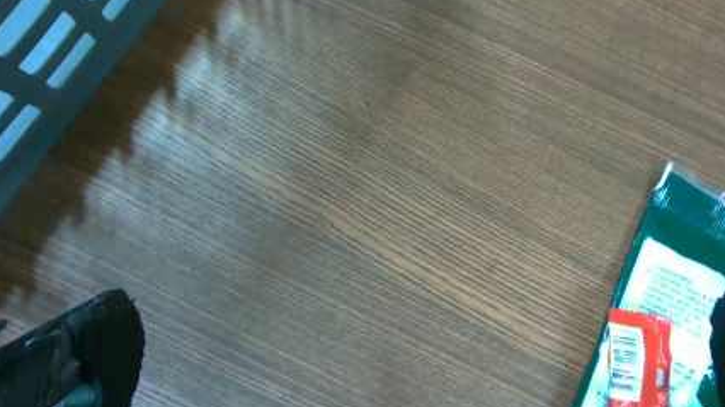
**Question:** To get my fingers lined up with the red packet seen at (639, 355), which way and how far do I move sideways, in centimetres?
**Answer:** 10.4 cm right.

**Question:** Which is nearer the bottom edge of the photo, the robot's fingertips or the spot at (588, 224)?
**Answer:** The robot's fingertips.

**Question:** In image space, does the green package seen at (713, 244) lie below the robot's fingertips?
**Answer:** No.

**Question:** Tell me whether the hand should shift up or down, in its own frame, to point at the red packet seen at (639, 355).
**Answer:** Down.

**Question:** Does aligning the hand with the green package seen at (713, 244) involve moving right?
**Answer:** Yes.

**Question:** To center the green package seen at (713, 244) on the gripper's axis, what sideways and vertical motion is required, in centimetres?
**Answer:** 15.2 cm right / 11.4 cm down.

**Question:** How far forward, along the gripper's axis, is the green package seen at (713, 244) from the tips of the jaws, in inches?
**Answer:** 6.5 in.

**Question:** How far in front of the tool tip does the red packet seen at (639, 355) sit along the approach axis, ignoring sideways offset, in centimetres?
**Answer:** 12.6 cm.

